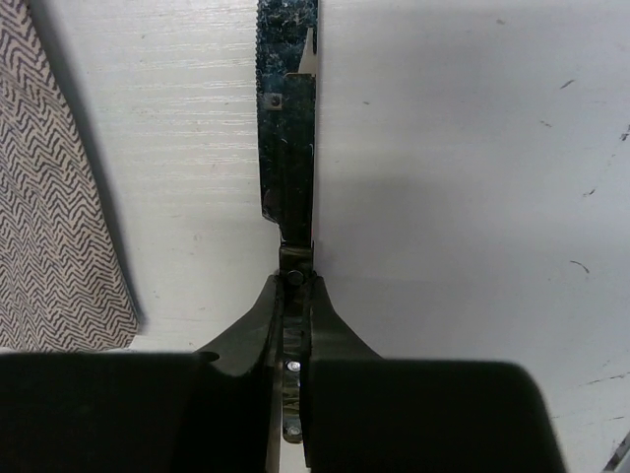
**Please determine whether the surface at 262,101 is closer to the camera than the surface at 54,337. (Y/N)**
Y

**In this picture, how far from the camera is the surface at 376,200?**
About 128 millimeters from the camera.

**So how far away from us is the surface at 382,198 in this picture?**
That's 127 millimeters.

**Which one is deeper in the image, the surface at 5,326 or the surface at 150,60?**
That would be the surface at 5,326.

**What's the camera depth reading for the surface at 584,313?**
Roughly 148 millimeters from the viewpoint.

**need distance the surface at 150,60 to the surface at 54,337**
Around 125 millimeters.

